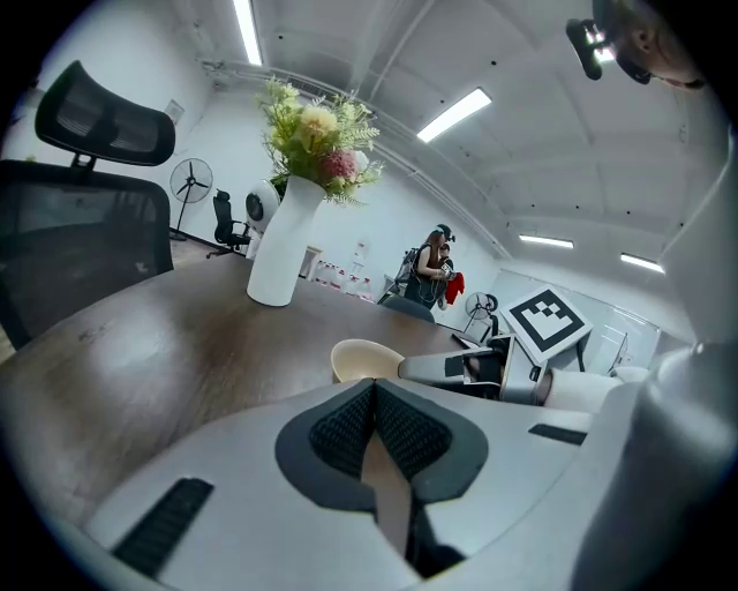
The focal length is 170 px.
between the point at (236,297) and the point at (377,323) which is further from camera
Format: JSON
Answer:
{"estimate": "point at (377,323)"}
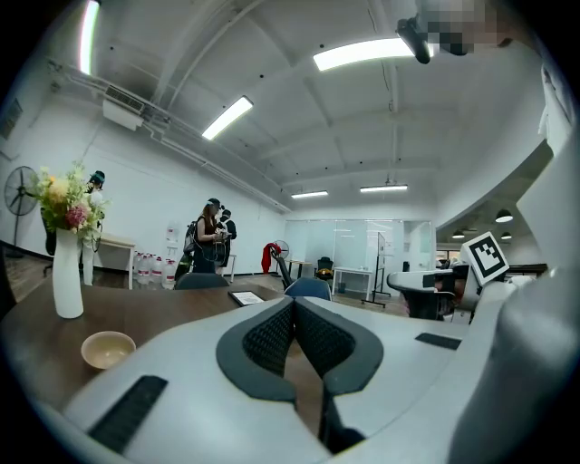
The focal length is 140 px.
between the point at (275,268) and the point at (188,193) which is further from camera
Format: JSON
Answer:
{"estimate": "point at (275,268)"}
